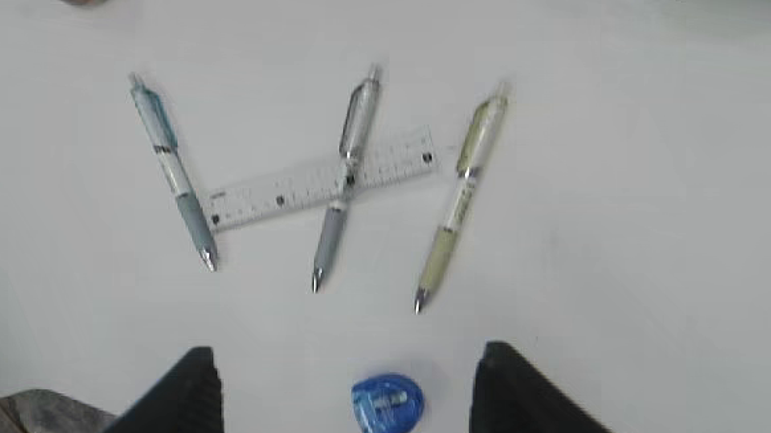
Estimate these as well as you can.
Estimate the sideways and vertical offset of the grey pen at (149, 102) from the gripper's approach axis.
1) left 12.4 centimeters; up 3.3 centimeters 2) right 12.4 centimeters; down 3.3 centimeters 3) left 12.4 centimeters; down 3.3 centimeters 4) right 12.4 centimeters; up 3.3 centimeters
3
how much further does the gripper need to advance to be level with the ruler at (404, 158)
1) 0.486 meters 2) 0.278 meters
2
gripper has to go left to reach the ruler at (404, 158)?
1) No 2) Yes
1
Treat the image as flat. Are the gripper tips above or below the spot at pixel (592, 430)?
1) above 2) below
1
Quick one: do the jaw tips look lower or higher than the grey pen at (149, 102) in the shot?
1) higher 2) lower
2
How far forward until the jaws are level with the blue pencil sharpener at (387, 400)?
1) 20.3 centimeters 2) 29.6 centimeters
1
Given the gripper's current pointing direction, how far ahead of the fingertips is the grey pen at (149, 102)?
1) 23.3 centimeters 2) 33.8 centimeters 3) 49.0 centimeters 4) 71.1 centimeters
2
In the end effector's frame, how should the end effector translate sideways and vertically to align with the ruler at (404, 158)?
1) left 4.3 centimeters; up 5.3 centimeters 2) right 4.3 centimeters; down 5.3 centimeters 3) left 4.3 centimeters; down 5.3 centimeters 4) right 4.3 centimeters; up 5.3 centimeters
2
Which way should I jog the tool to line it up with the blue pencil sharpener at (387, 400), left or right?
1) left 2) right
2
